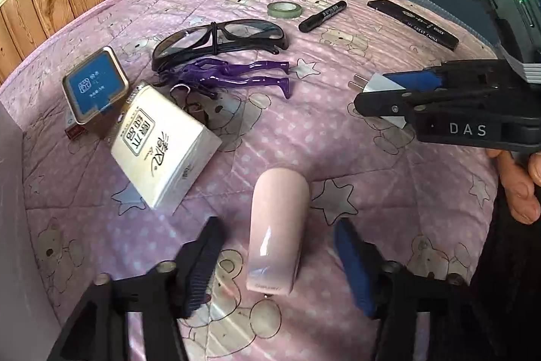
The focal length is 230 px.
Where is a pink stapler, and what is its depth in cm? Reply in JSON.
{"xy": [282, 192], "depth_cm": 9.7}
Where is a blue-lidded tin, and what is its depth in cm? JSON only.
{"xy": [95, 88], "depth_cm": 11.6}
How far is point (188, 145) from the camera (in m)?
0.109
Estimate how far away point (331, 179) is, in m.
0.141
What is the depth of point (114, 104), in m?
0.124
